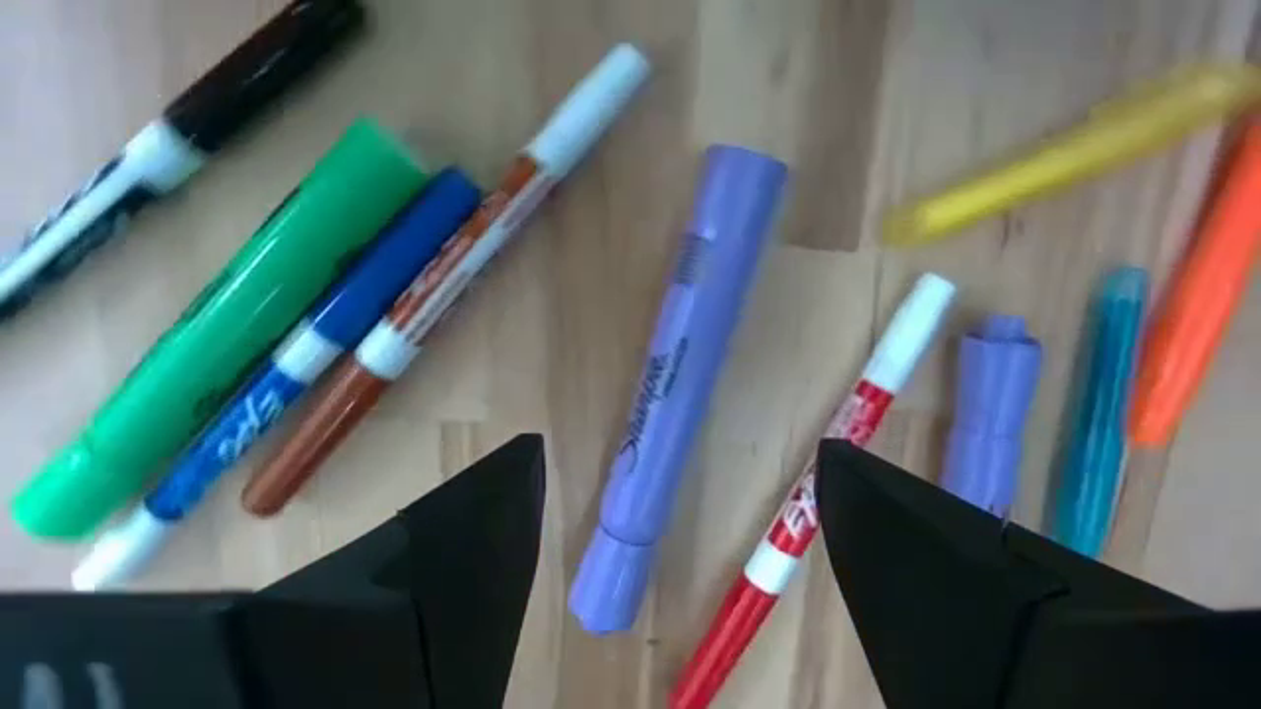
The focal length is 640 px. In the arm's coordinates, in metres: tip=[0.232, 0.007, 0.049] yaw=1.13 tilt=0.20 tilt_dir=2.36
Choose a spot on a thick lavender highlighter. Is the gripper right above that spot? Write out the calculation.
Thick lavender highlighter: at (676, 385)
Where the gripper would land: (667, 413)
Offset right in the picture ≈ 0.002 m
Offset up in the picture ≈ 0.007 m
Picture right, in the arm's axes = (cos(yaw), sin(yaw)) = (cos(1.13), sin(1.13)) = (0.427, 0.904)
Picture up, in the arm's axes = (-sin(yaw), cos(yaw)) = (-0.904, 0.427)
Move = offset right * picture right + offset up * picture up = 0.002 * (0.427, 0.904) + 0.007 * (-0.904, 0.427) = (-0.005, 0.005) m
Goal = tip + move = (0.232, 0.007) + (-0.005, 0.005) = (0.227, 0.012) m
Length of the move = sqrt((-0.005)^2 + 0.005^2) = 0.007 m
Lined up (within 0.02 m)? 0.007 < 0.02, so yes
